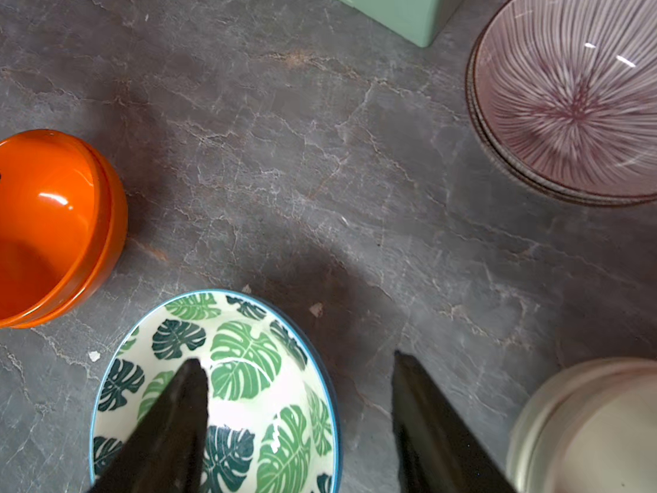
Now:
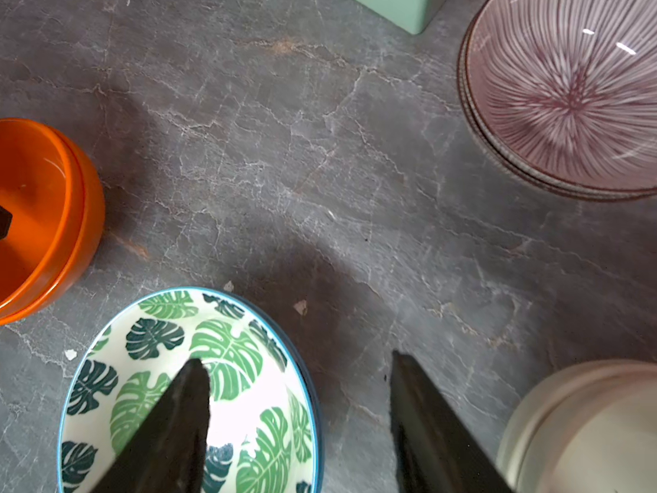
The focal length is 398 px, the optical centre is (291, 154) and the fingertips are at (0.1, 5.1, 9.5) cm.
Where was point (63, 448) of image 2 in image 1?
[94, 443]
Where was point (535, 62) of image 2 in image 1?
[539, 74]
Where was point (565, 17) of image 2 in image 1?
[568, 32]
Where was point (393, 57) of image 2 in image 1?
[402, 69]
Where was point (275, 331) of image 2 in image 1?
[296, 331]
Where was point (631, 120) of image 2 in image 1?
[632, 130]
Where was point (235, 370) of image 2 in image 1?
[255, 370]
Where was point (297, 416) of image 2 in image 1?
[317, 412]
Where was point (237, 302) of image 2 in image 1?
[258, 303]
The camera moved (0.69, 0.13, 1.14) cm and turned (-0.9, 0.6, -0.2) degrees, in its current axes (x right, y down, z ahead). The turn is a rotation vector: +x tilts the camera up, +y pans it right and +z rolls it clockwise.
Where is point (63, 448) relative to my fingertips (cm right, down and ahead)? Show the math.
Match in image 1: (94, 443)
Lens distortion: small
Without the rotation = (94, 443) rotated by (0.9, -0.6, 0.2) degrees = (90, 434)
Parallax in x = 90 - 63 = 27 px
Pixels from centre = 90 - 291 = -201 px
Depth = (focal length * move right - pixels from centre * move ahead) / parallax = (398 * 0.69 - (-201) * 1.14) / 27 = (274.62 - (-229.14)) / 27 = 503.76 / 27 = 18.7 cm
Right of the camera ≈ -10.8 cm
Down from the camera ≈ 12.9 cm
Offset = (right, down, depth) - fingertips = (-10.8, 12.9, 18.7) - (0.1, 5.1, 9.5) = (-10.9, 7.8, 9.2) cm
Between the fingers? no
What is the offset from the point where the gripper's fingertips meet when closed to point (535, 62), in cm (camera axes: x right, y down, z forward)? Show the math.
Match in image 1: (539, 74)
Lens distortion: small
Without the rotation = (539, 74) rotated by (0.9, -0.6, 0.2) degrees = (534, 69)
Parallax in y = 69 - 62 = 7 px, too small to triangulate
Depth by eye ≈ 22.2 cm
Right of the camera ≈ 13.6 cm
Down from the camera ≈ -4.8 cm
Offset = (right, down, depth) - fingertips = (13.6, -4.8, 22.2) - (0.1, 5.1, 9.5) = (13.5, -9.9, 12.7) cm
Between the fingers? no
